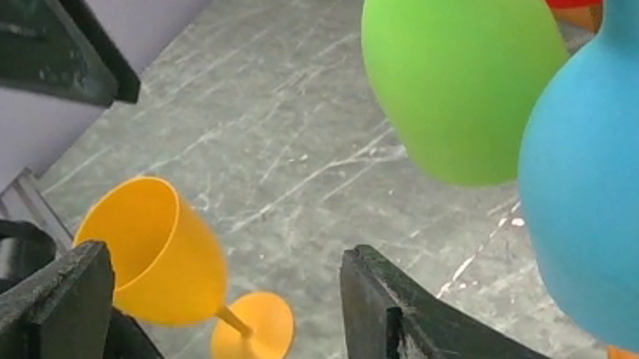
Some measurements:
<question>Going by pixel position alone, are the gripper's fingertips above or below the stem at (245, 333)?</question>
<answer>above</answer>
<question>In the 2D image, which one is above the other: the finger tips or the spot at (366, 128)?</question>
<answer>the spot at (366, 128)</answer>
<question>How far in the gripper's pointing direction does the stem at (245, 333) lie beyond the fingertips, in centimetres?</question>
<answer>16.1cm</answer>
